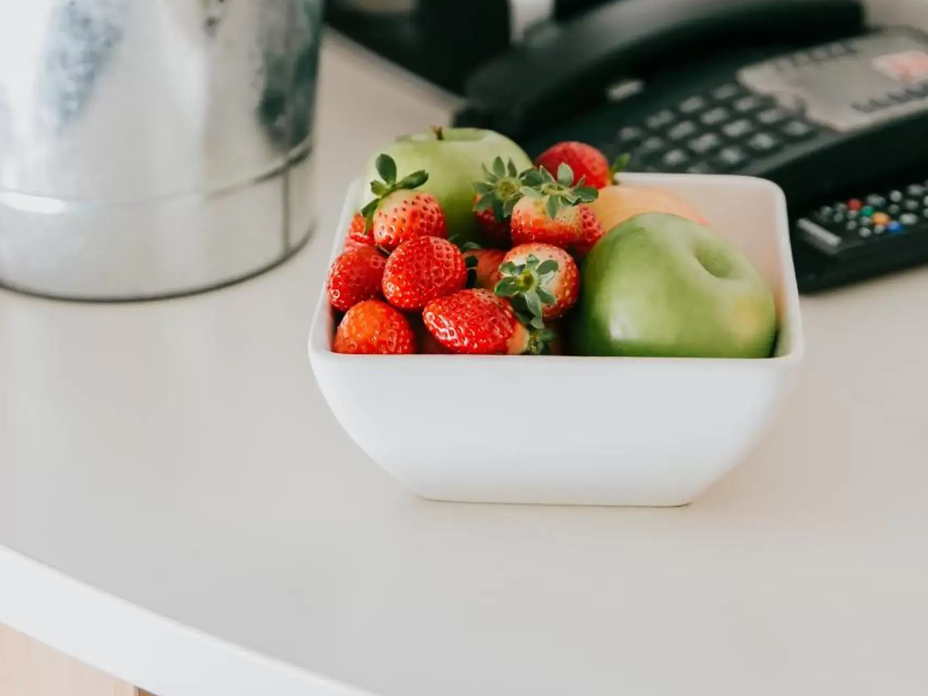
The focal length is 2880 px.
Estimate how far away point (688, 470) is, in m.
1.068
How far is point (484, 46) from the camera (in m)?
1.393
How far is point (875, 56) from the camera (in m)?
1.320
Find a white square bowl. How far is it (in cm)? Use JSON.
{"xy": [576, 398], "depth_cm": 104.9}
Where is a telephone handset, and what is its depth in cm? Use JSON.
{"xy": [651, 41], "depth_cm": 133.3}
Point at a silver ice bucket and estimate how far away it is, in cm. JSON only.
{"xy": [127, 15], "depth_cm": 118.6}
